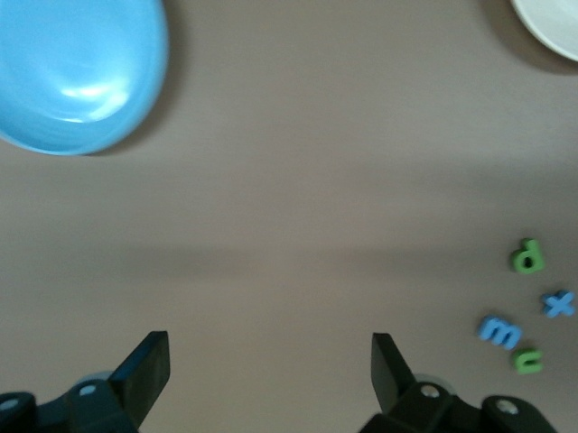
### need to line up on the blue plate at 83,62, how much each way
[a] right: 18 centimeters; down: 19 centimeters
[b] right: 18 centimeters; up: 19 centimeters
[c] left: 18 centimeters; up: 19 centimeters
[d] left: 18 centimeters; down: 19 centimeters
c

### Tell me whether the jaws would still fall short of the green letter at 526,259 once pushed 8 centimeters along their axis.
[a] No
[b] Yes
b

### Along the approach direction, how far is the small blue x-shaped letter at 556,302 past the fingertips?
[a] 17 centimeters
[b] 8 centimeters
a

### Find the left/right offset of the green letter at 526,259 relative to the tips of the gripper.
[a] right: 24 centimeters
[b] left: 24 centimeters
a

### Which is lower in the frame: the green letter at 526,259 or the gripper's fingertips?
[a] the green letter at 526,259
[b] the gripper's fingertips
b

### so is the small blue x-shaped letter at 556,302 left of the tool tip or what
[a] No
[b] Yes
a

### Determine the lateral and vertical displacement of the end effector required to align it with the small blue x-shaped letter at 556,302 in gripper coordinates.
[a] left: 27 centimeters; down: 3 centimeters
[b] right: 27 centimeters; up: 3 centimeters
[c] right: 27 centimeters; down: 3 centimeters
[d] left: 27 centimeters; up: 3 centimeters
c

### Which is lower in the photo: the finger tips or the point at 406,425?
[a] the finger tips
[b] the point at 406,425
b

